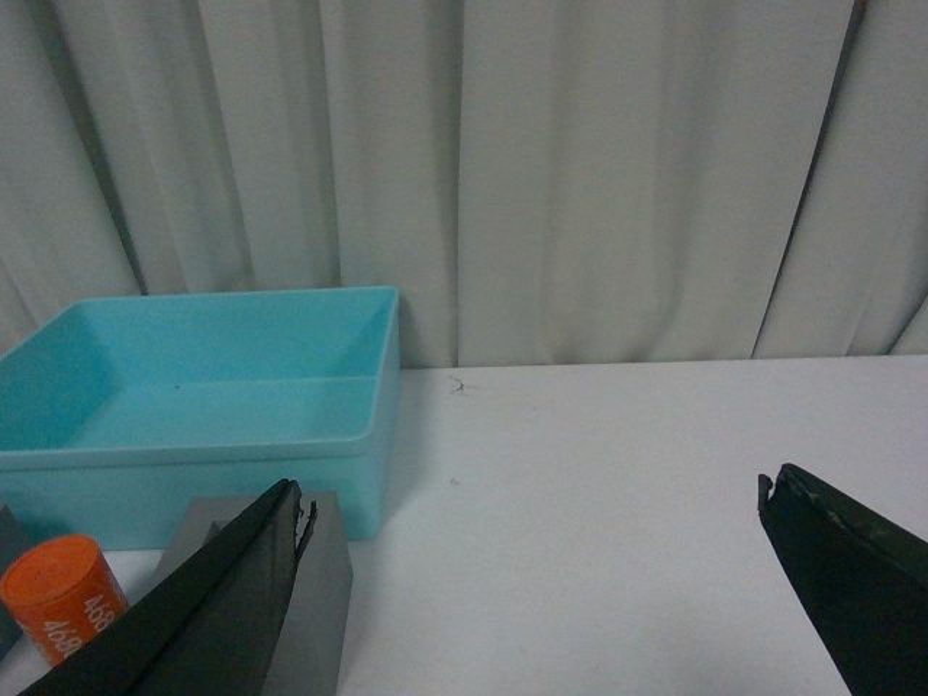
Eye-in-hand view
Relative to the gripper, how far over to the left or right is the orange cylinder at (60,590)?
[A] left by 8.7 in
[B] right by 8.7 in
[A]
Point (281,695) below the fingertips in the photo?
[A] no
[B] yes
[B]
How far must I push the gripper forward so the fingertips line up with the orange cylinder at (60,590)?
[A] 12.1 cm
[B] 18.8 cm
[A]
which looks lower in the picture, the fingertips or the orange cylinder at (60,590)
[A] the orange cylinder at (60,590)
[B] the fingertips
[A]
